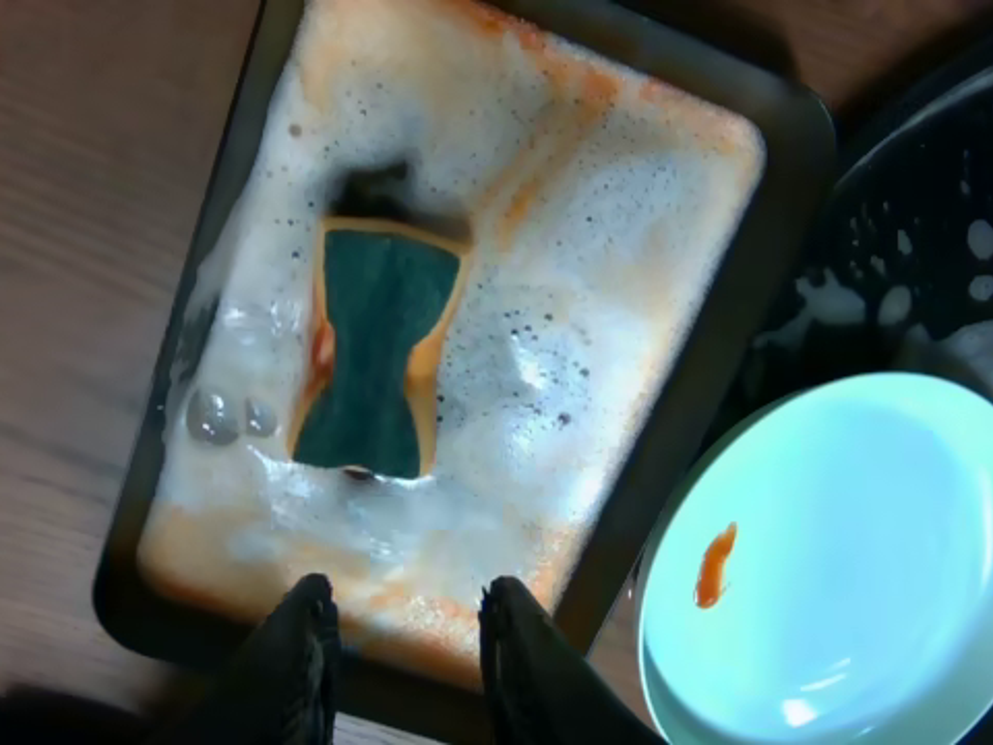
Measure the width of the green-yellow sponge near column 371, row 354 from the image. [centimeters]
Approximately 5 centimeters.

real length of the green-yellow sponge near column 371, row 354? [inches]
Approximately 4 inches.

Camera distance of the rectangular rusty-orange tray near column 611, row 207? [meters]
Approximately 0.25 meters.

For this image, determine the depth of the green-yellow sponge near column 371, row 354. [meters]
Approximately 0.24 meters.

